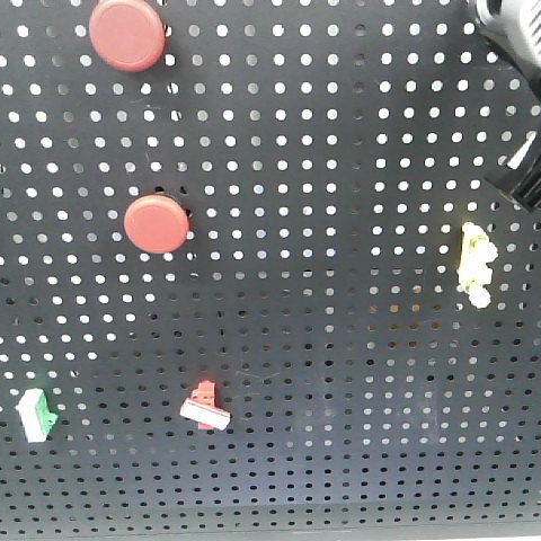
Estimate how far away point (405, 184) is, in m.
0.361
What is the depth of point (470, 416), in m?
0.452
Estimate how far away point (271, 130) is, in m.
0.344
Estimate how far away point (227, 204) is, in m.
0.362
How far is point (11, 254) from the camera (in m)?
0.371
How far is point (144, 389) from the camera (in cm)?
42.6
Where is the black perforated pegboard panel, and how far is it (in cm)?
(220, 264), 38.2 cm
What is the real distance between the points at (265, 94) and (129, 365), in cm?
22.4
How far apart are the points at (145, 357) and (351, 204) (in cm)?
19.0
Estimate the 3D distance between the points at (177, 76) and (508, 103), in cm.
20.2
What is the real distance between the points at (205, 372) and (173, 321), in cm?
5.1
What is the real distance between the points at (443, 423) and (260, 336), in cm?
16.9
